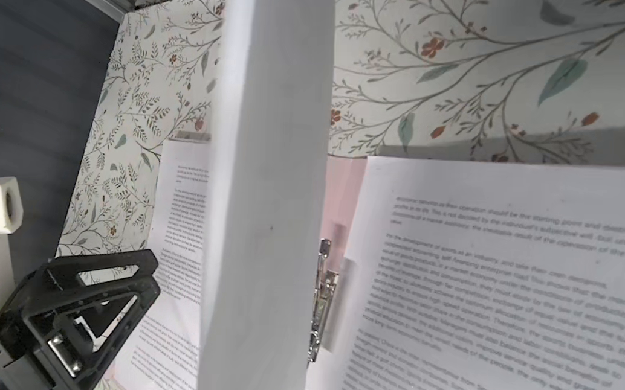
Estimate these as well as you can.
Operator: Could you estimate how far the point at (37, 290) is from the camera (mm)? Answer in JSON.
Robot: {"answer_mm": 233}
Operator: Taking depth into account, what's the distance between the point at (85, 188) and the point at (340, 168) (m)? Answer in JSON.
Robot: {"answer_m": 0.455}
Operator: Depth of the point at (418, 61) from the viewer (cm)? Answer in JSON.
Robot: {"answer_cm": 37.8}
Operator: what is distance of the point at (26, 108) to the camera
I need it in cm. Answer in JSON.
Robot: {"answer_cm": 58.9}
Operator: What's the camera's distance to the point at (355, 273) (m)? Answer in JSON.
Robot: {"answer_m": 0.351}
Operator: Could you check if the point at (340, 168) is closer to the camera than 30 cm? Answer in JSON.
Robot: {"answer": false}
